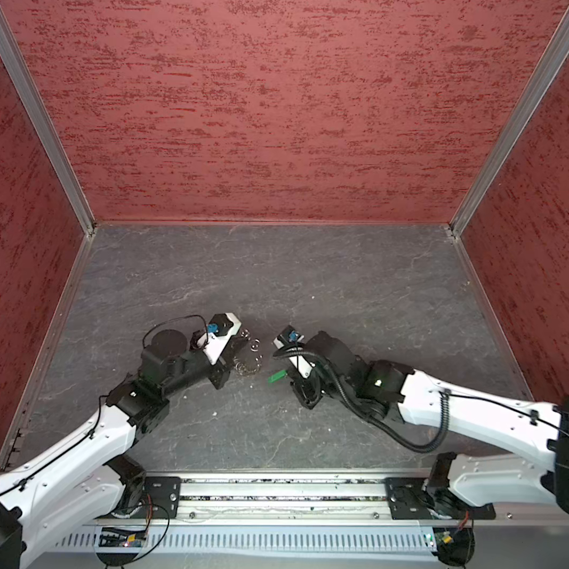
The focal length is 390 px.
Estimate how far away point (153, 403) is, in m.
0.609
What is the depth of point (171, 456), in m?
0.801
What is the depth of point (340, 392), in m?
0.594
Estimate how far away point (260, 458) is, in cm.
80.2
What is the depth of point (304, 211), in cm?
124.0
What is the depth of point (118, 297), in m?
1.057
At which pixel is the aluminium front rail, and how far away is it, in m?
(369, 496), 0.766 m
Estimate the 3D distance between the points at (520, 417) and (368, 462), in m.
0.418
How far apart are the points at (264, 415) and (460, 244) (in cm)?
86.3
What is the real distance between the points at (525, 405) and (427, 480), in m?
0.400
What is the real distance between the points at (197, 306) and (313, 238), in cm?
42.5
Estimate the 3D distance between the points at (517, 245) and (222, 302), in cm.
78.9
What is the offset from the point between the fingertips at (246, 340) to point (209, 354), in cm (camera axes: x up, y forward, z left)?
-0.9, -8.2, 6.4
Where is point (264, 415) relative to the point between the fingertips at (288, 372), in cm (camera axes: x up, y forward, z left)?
-10.9, 5.0, 5.1
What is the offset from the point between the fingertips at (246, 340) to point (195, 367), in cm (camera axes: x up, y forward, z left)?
-2.7, -10.3, 8.6
